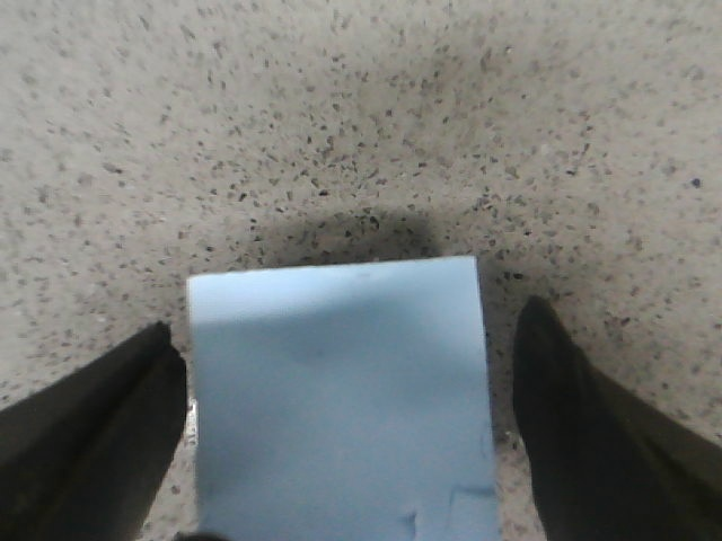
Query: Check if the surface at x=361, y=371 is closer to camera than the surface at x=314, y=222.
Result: Yes
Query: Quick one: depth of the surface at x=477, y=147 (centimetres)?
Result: 17.2 cm.
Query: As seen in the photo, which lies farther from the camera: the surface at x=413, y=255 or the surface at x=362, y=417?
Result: The surface at x=413, y=255, I'd say.
